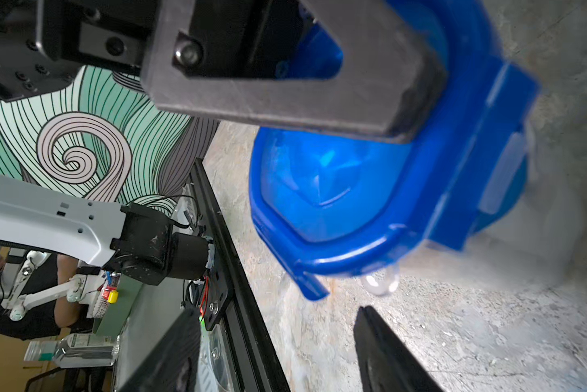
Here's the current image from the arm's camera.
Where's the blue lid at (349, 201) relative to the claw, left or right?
The answer is right.
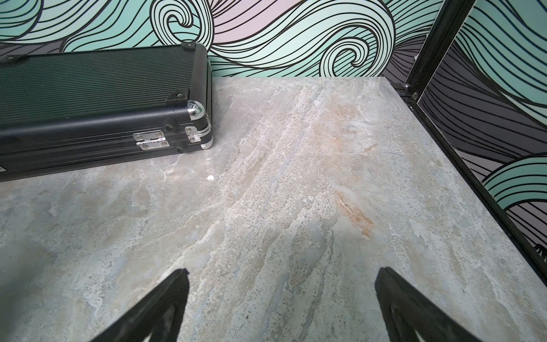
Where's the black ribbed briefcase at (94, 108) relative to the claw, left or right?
The answer is left.
